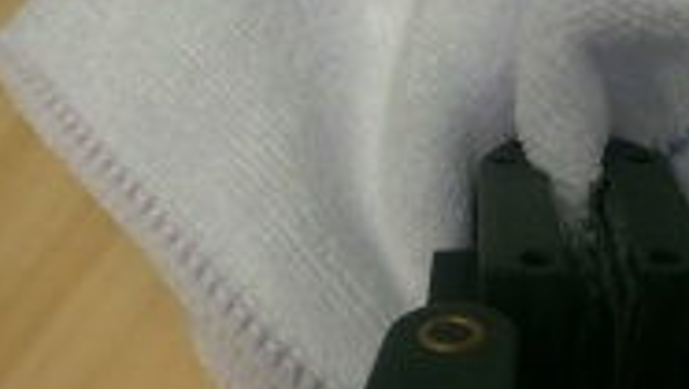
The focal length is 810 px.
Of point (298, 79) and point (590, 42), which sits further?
point (298, 79)

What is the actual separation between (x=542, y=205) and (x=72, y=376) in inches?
4.07

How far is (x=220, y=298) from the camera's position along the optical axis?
0.118 metres

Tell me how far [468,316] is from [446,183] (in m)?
0.036

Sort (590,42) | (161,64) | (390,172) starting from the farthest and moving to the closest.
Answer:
1. (161,64)
2. (390,172)
3. (590,42)

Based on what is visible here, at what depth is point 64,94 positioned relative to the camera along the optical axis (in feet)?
0.485

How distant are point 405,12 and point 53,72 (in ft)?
0.209

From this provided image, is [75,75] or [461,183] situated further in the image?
[75,75]

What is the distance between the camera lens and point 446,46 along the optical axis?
111mm

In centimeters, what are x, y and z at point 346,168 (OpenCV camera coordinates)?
(0.1, -0.4, 12.3)

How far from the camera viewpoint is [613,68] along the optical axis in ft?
0.315

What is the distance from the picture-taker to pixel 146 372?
5.90 inches

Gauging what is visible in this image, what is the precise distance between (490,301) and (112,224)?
10.3 cm

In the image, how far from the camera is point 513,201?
0.094 meters

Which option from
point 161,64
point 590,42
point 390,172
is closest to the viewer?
point 590,42

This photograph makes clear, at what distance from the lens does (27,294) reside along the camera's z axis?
0.568 feet

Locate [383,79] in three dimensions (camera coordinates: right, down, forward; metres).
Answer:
(0.006, -0.018, 0.127)

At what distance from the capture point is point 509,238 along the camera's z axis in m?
0.086

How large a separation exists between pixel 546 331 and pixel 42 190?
0.426 feet

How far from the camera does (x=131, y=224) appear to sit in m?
0.131

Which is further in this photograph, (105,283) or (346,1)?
(105,283)

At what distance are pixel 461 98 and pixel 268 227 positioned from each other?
33 millimetres

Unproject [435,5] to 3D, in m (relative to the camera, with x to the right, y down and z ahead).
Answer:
(0.013, -0.027, 0.114)
